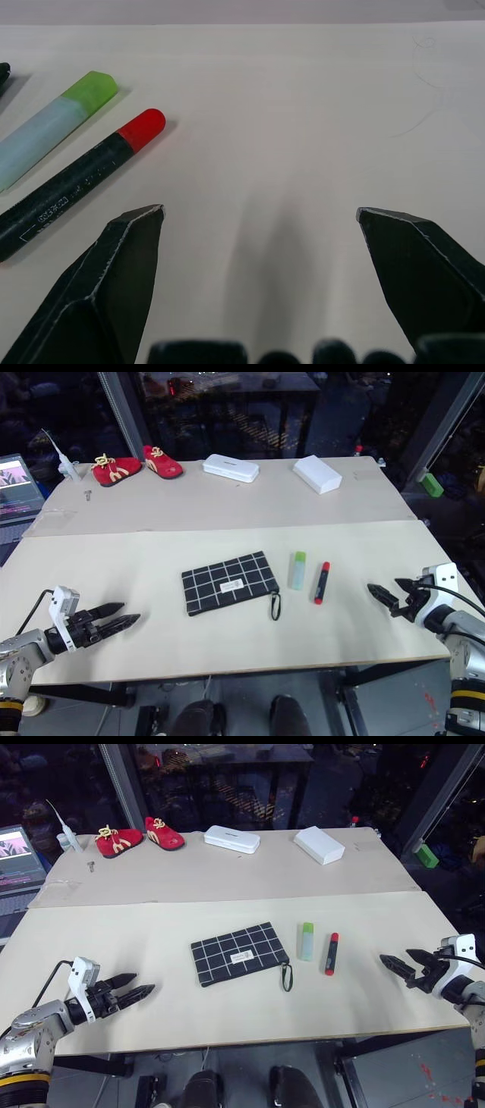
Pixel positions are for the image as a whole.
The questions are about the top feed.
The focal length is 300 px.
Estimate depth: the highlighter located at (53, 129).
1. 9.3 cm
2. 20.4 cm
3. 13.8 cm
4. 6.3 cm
2.

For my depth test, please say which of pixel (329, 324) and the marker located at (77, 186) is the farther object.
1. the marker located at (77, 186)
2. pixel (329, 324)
1.

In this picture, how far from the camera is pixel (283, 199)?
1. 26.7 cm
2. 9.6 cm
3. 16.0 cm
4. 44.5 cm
3.

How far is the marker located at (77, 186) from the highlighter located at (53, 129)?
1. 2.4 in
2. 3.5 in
1.

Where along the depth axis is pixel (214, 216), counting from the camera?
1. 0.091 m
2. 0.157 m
2.

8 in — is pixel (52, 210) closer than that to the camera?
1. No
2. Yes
2.

